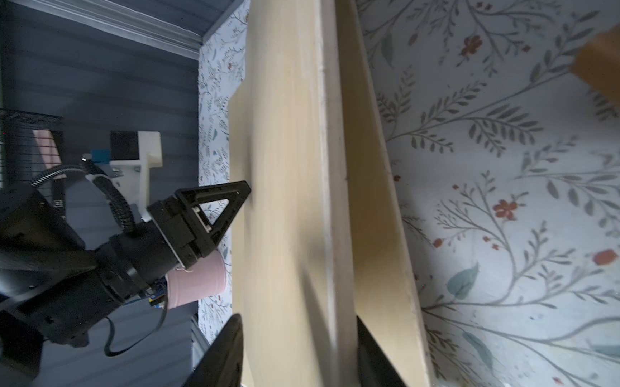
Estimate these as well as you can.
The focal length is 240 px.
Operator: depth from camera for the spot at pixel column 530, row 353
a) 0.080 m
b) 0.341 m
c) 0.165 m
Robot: c
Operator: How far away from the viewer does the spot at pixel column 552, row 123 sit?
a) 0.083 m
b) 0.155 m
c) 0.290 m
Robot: b
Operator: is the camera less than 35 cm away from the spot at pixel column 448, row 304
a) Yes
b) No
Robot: a
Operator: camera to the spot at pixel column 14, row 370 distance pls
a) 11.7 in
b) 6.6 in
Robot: b
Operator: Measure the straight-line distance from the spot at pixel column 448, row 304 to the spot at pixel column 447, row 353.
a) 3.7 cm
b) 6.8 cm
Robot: a
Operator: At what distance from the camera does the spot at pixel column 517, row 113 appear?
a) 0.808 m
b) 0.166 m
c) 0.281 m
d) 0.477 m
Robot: b
